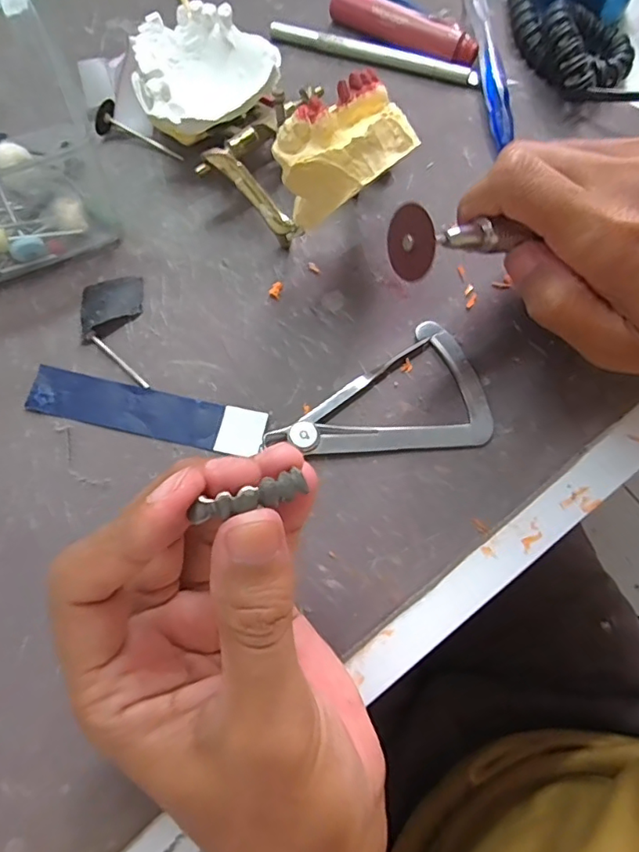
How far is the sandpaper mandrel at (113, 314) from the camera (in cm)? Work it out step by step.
Edge pixels: (134, 276), (141, 388)
Actual span parallel to the image plane ~ 5.0 cm
Apparent span = sqrt((141 - 134)**2 + (388 - 276)**2) = 112 px
Focal length ~ 550 px
Depth = focal length * actual span / apparent span = 550 * 5.0 / 112 = 24.6 cm
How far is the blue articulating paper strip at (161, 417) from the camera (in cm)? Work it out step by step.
Edge pixels: (31, 388), (262, 438)
Actual span parallel to the image plane ~ 10.2 cm
Apparent span = sqrt((262 - 31)**2 + (438 - 388)**2) = 236 px
Depth = focal length * actual span / apparent span = 550 * 10.2 / 236 = 23.8 cm
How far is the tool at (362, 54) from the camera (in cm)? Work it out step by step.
Edge pixels: (270, 30), (478, 79)
Actual span parallel to the image plane ~ 12.0 cm
Apparent span = sqrt((478 - 270)**2 + (79 - 30)**2) = 214 px
Depth = focal length * actual span / apparent span = 550 * 12.0 / 214 = 30.8 cm
